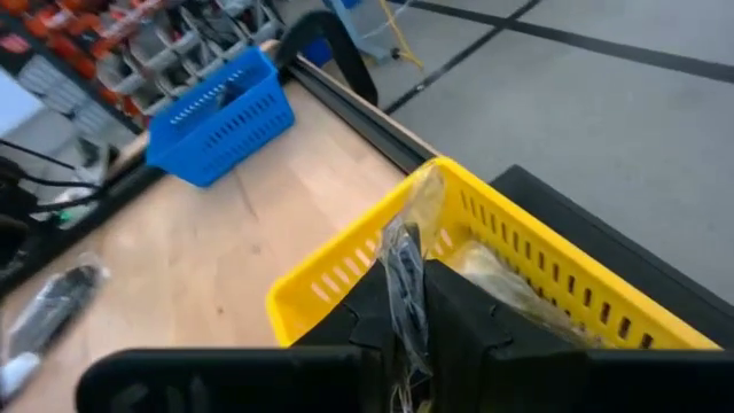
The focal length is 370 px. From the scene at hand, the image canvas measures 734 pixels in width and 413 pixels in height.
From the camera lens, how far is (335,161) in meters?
0.317

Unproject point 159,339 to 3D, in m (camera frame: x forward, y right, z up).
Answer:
(0.280, -0.157, -0.097)

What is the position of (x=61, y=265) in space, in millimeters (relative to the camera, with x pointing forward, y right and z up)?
(427, -354, -64)

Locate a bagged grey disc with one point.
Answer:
[405,275]

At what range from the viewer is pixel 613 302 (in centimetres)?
11.8

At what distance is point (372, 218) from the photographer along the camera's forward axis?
0.570ft

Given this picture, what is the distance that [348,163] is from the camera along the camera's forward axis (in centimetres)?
30.8

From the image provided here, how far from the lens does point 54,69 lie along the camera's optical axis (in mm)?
1882

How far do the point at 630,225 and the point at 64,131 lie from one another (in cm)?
269.2

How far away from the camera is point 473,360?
6.4 centimetres

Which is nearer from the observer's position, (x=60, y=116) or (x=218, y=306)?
(x=218, y=306)

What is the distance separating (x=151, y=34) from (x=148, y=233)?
1.761m

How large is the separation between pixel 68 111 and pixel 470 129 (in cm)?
211.0

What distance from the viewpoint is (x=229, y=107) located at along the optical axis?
345mm

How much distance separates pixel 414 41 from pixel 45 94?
1995mm

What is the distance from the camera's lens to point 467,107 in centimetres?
158.8

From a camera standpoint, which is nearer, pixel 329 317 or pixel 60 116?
pixel 329 317

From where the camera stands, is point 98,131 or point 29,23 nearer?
point 29,23
